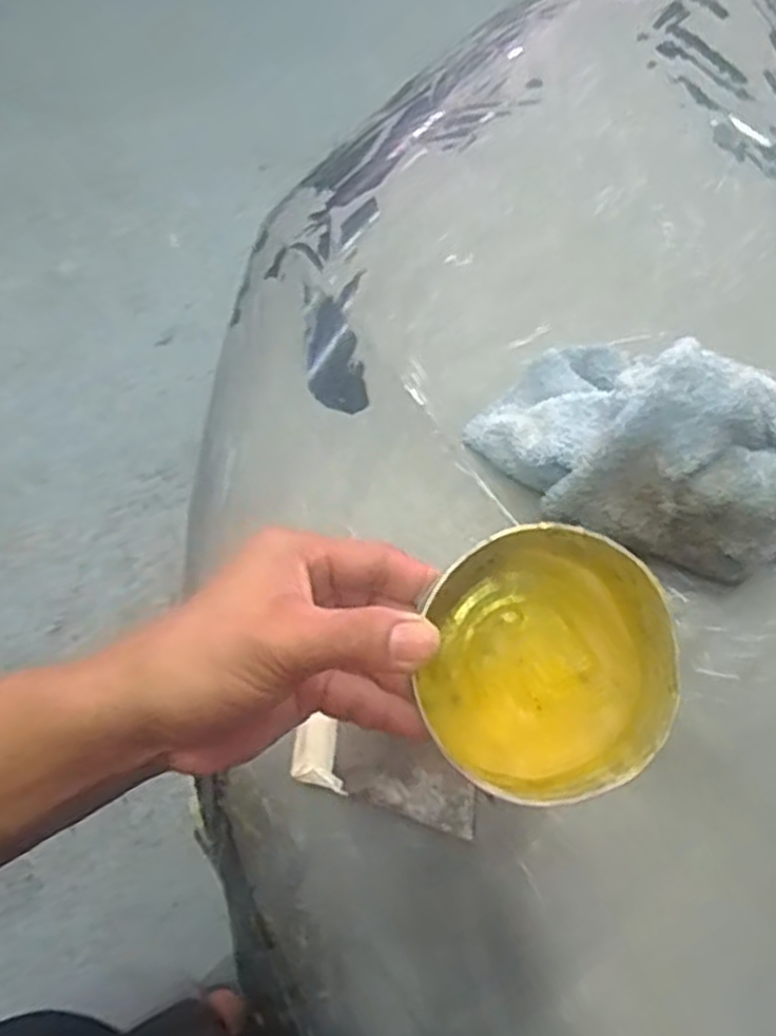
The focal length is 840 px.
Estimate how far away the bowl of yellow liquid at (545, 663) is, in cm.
33.4
